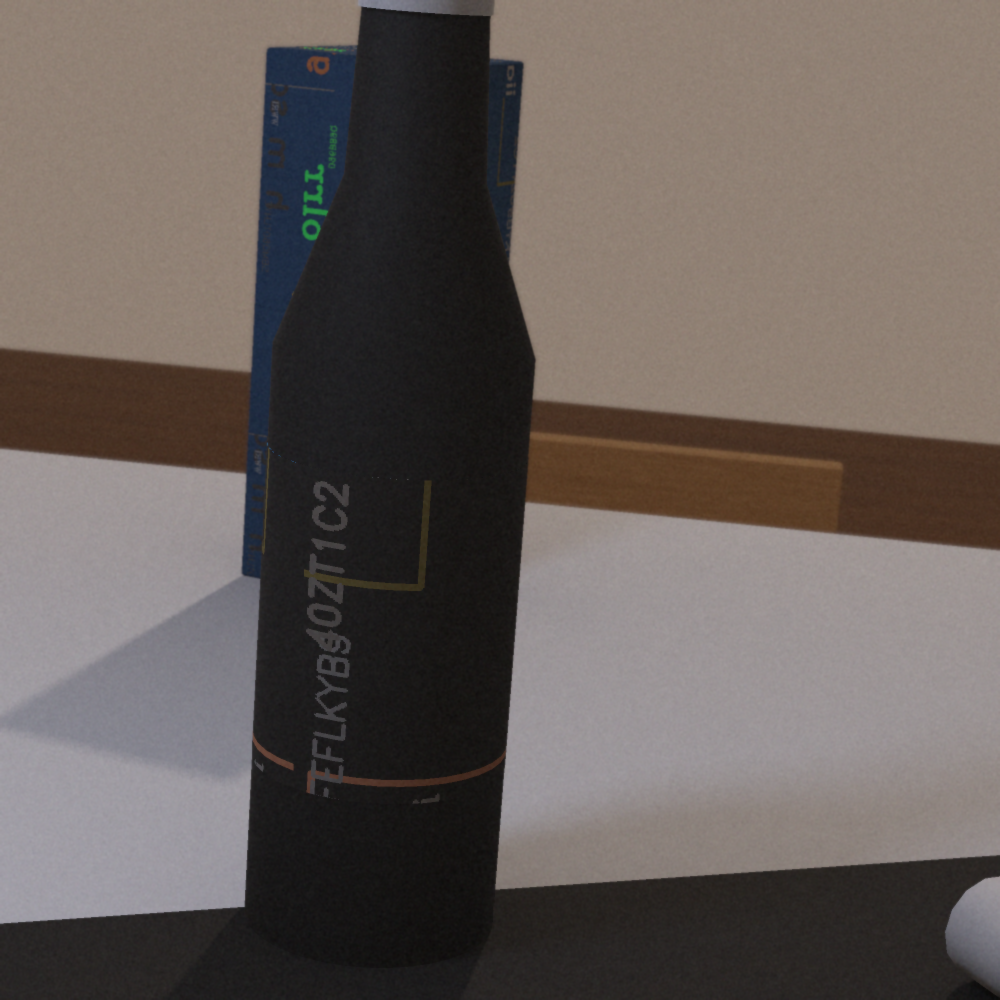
> Give me the direct distance from the surface at column 158, row 991 to the bottle near column 393, row 525.
Just about 4.5in.
> distance from camera to the bottle near column 393, row 525?
20.0in or so.
> How far into the scene is the surface at column 158, row 991, counting from the camera?
Approximately 20.2in.
